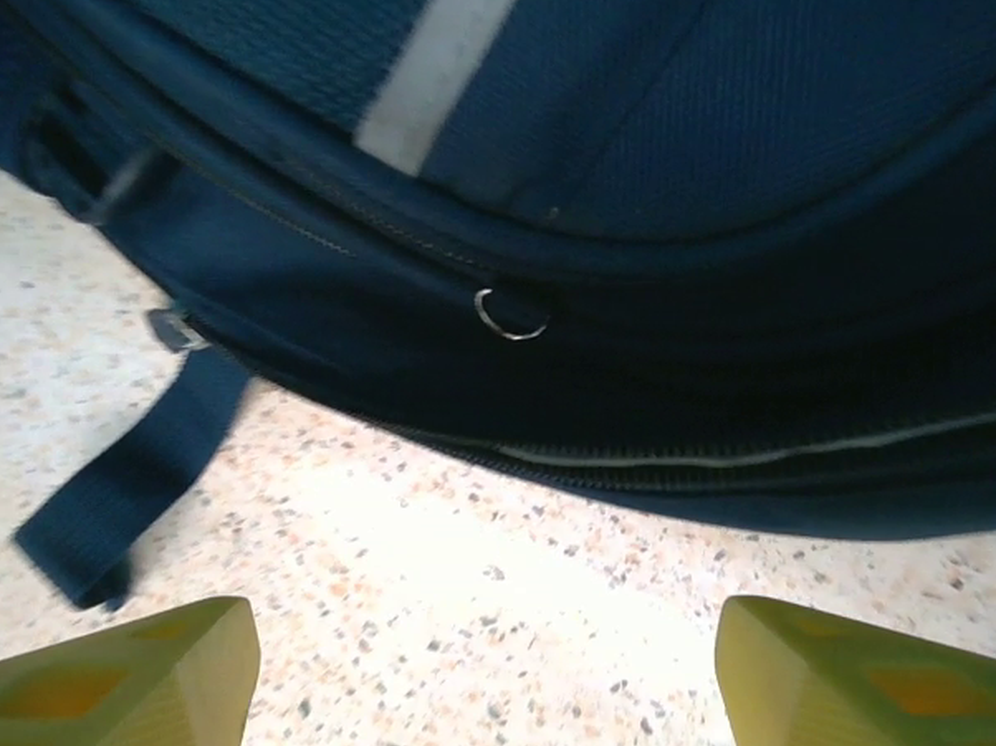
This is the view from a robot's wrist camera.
**Camera's-eye view: which sideways move, right or left, would risk hitting the black buckle near <81, 157>?**
left

**If the robot was trying to centre the black buckle near <81, 157>, did its aim overshoot to the left?**
no

